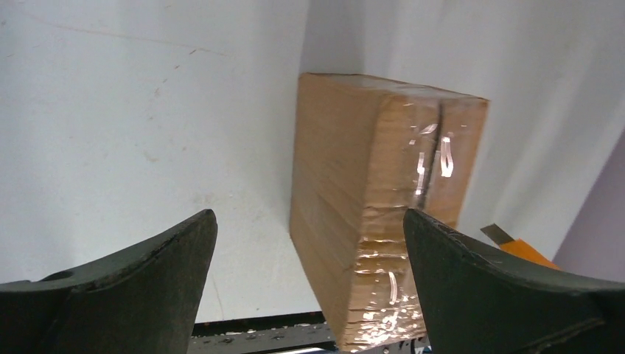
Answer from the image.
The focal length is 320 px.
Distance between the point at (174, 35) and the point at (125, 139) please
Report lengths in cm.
10.1 cm.
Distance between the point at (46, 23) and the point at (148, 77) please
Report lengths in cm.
7.3 cm.
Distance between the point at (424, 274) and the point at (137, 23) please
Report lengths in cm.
27.8 cm.
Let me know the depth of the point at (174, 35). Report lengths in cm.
26.5 cm.
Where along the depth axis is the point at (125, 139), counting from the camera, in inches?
11.0 in.
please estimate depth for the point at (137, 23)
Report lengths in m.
0.252 m.
